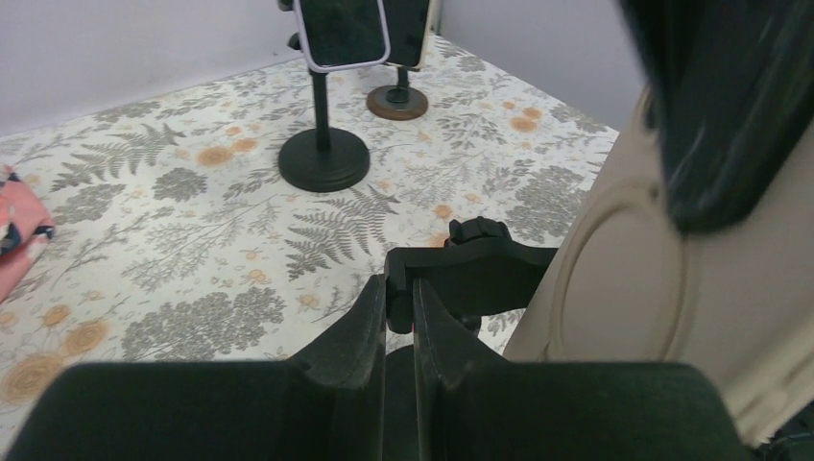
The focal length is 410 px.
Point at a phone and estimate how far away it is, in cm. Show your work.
Pixel: (343, 24)
Edges: (299, 38), (387, 25)
Size in the image = √((387 - 299)² + (38 - 25)²) = 89 px
Real size ≈ 7.8 cm
Depth = focal length · real size / size in the image = 410 · 7.8 / 89 = 35.9 cm
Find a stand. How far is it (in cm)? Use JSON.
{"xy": [396, 103], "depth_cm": 61.0}
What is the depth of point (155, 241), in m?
0.412
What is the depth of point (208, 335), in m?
0.348
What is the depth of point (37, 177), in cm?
46.1
